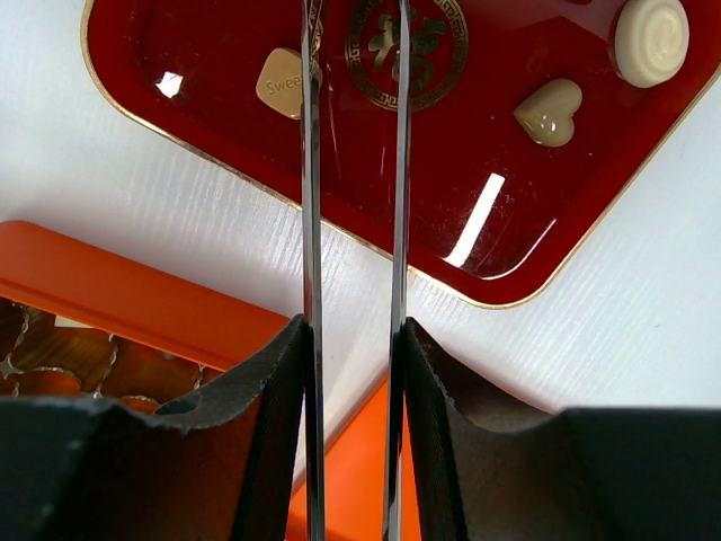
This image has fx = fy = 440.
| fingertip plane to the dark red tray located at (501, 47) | 122 mm |
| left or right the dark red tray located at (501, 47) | right |
